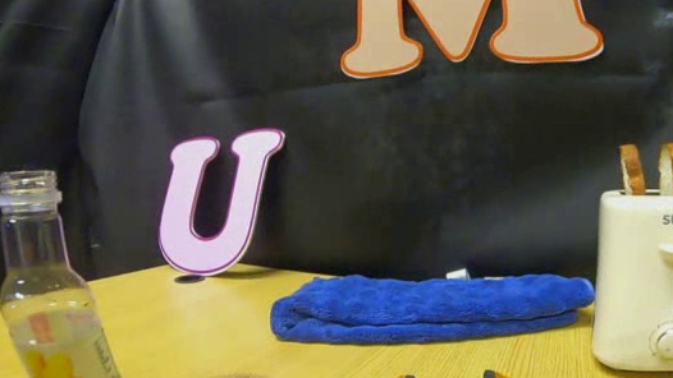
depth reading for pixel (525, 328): 382 millimetres
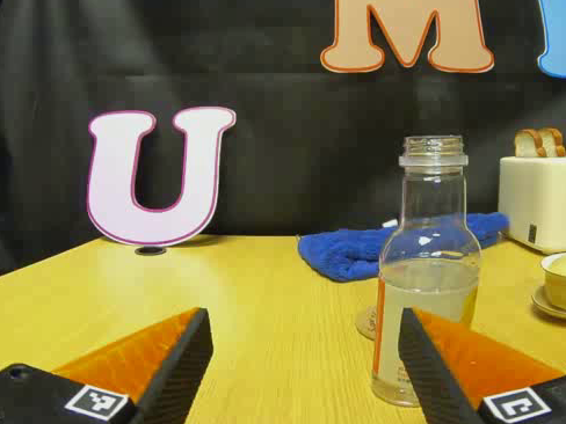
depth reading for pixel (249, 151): 667 millimetres
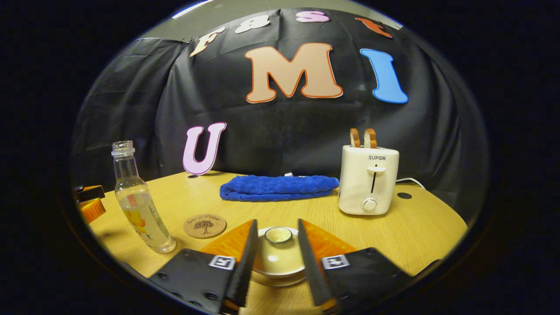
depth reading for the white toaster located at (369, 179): 247 millimetres
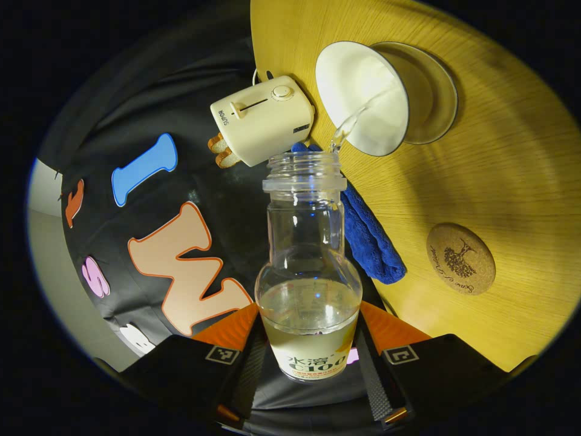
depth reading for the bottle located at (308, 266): 87 millimetres
